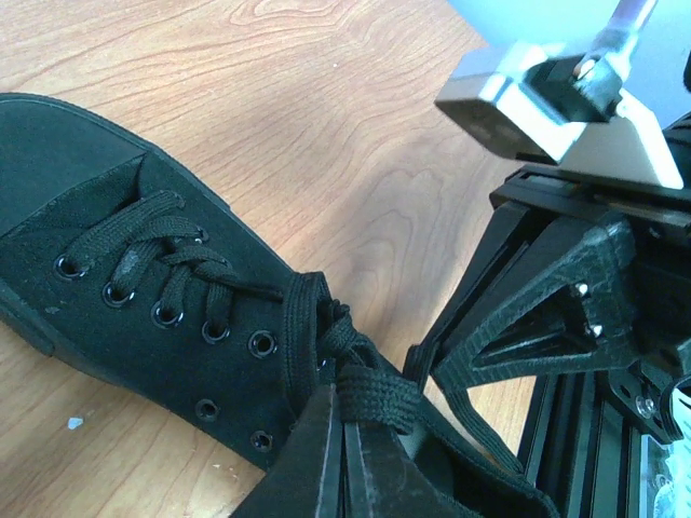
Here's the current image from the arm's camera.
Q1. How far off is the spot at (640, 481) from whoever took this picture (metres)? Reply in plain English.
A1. Close to 0.277 m.

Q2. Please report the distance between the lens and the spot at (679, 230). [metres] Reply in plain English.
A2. It's about 0.132 m away.

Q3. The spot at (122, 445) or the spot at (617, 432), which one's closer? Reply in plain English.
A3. It's the spot at (122, 445).

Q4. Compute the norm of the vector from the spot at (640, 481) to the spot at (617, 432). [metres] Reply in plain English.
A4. The distance is about 0.031 m.

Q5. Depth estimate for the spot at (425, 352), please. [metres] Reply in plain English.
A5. 0.169 m or so.

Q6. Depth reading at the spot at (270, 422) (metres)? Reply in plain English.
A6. 0.135 m, roughly.

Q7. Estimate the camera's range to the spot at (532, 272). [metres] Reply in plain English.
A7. It's about 0.153 m away.

